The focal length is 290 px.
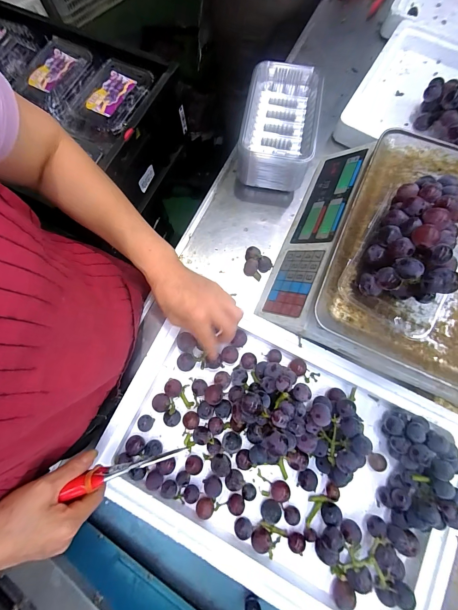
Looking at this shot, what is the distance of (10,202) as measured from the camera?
0.205m

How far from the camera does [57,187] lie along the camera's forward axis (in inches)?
12.02

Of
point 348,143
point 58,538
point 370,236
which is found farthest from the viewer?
point 348,143

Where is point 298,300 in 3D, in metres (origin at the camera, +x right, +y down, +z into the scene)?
(0.096, -0.010, 0.414)

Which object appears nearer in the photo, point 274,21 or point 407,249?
point 407,249

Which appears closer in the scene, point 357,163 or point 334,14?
point 357,163

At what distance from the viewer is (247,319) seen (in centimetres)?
43.0

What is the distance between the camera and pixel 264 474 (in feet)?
1.400

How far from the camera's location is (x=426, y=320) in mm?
374

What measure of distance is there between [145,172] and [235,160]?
0.858ft

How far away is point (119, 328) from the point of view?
0.371 m

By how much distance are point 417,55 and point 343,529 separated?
33.89 inches

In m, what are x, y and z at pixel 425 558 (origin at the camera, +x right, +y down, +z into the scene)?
(0.238, 0.306, 0.389)

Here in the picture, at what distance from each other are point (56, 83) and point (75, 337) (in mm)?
667

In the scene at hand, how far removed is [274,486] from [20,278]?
396 millimetres

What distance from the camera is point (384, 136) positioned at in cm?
42.5

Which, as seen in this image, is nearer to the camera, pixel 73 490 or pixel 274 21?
pixel 73 490

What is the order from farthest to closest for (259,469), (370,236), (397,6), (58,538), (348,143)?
(397,6), (348,143), (259,469), (370,236), (58,538)

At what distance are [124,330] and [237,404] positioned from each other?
183 millimetres

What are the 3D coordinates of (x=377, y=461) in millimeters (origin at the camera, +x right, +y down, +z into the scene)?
(198, 208, 418)

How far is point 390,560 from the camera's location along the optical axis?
0.379 m

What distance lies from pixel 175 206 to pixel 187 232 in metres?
1.065

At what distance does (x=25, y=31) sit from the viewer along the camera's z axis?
66.7 centimetres
